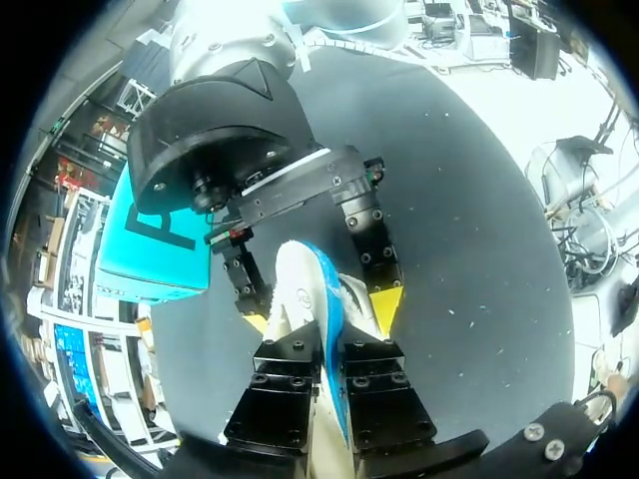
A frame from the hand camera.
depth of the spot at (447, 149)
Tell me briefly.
The distance between the lens and the spot at (447, 149) is 152 millimeters.
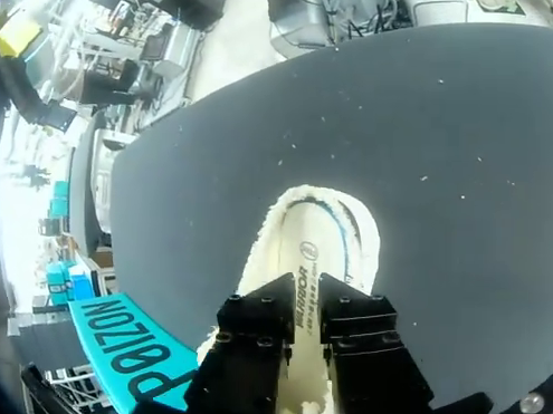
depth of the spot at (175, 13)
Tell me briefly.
The distance between the lens and the spot at (175, 13) is 1308 millimeters.
